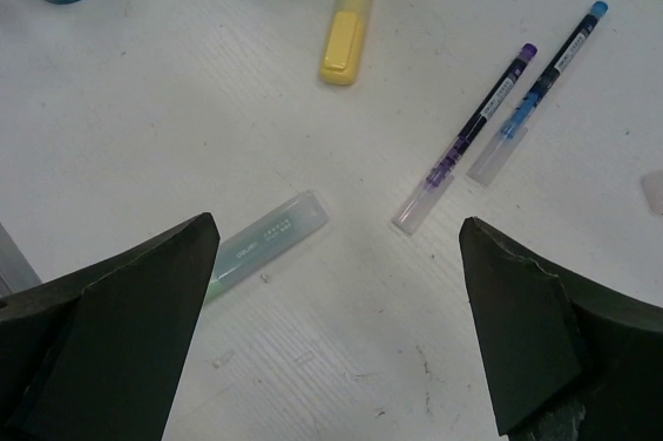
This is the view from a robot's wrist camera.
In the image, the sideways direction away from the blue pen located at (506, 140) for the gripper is left.
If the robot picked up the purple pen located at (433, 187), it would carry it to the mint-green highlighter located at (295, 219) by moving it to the left in the frame.
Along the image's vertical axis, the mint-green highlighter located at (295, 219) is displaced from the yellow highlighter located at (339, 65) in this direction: down.
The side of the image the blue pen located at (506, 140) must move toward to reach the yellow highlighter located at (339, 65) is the left.
